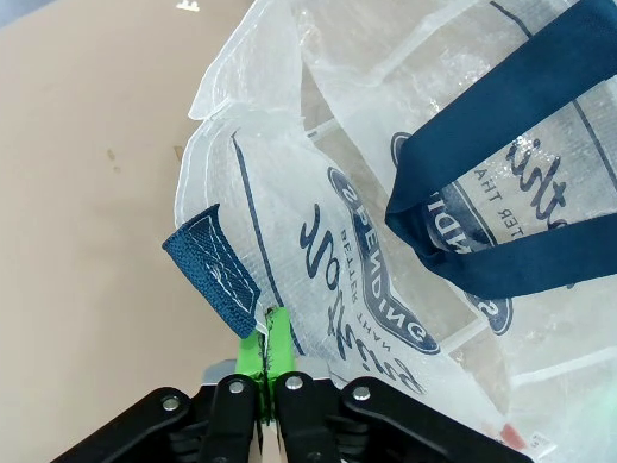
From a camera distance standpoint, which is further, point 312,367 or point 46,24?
point 46,24

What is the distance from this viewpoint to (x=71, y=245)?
330 mm

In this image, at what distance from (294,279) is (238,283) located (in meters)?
0.03

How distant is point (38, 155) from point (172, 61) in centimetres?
14.6

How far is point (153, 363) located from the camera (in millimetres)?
341

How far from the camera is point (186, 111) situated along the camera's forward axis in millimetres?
342

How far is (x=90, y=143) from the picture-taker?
331 mm

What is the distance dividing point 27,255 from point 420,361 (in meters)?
0.33

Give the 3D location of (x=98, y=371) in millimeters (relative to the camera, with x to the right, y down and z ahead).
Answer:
(-183, 124, 334)

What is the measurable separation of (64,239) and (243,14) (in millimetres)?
253

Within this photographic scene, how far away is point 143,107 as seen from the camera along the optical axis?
0.34 metres

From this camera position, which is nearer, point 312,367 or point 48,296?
point 312,367

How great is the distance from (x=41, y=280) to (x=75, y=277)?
0.115ft

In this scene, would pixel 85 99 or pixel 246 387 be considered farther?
pixel 85 99

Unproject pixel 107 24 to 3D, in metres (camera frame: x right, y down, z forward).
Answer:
(-0.180, -0.187, 0.329)

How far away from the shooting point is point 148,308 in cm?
34.0

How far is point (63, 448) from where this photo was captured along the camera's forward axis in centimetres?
32.8

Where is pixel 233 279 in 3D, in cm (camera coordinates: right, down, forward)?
(-2.4, 1.5, 13.8)

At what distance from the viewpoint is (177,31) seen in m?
0.34

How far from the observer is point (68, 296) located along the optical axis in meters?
0.33

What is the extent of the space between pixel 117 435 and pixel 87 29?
1.211ft
